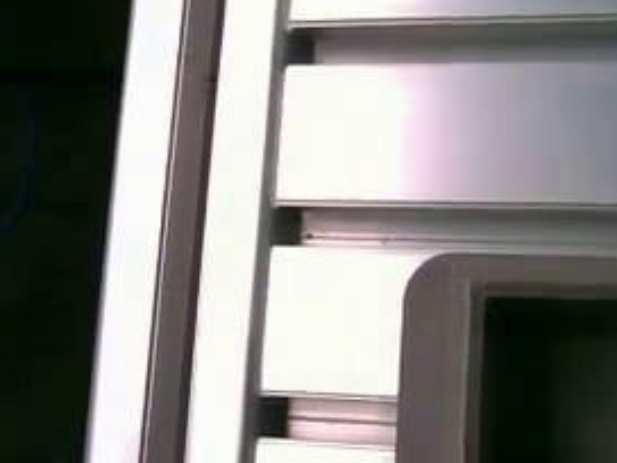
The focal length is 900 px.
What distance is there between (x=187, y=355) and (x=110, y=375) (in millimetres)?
16

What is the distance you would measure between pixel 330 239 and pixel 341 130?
0.02 meters

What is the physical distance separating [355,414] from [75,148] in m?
0.85

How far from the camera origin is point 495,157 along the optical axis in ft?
0.56

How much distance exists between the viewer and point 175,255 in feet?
0.60

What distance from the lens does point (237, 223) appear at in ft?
0.59

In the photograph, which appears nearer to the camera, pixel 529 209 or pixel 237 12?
pixel 529 209

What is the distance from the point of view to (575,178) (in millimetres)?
168

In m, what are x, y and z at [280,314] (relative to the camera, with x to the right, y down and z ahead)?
(-0.005, 0.016, 0.176)

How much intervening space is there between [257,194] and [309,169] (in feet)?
0.04

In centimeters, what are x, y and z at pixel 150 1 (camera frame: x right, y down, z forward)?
(-3.1, -4.6, 19.1)

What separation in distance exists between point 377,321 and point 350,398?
1.6 cm

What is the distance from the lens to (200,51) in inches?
7.43

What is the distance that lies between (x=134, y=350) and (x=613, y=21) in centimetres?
11.3

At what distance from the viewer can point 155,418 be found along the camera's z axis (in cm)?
17.8

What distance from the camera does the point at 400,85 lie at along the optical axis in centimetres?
17.8

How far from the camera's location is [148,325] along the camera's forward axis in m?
0.18

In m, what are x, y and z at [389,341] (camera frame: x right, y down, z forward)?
(0.015, 0.021, 0.169)

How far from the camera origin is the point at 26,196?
98.0 centimetres
